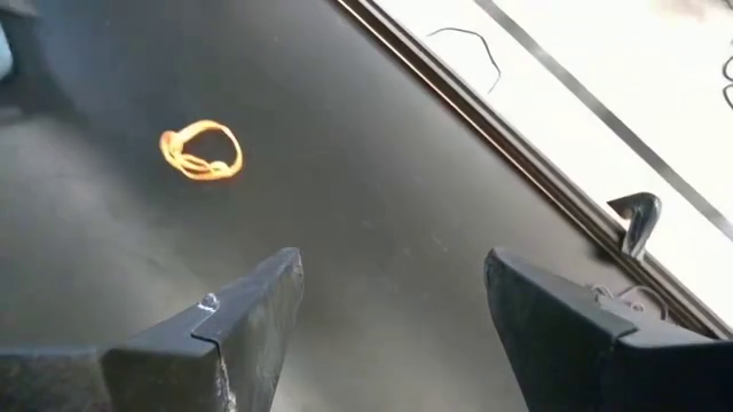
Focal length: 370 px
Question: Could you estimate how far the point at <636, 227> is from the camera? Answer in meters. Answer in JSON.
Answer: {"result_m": 0.38}

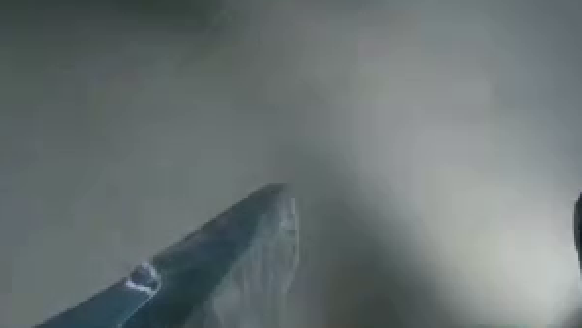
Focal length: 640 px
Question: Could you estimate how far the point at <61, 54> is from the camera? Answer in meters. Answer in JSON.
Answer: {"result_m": 0.14}

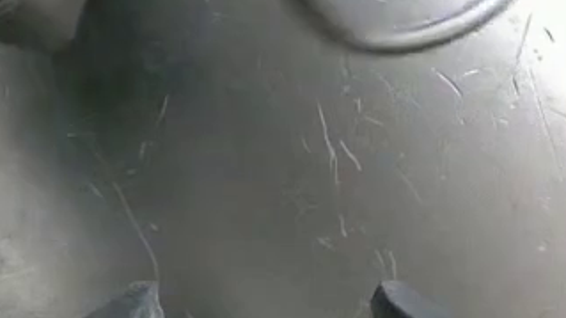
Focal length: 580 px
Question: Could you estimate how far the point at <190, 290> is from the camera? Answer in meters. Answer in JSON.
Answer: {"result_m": 0.24}

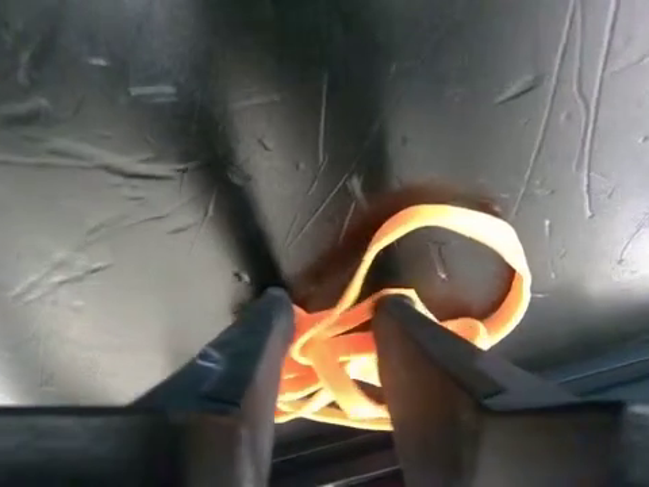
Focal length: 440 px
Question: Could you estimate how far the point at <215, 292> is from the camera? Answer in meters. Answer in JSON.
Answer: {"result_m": 0.10}

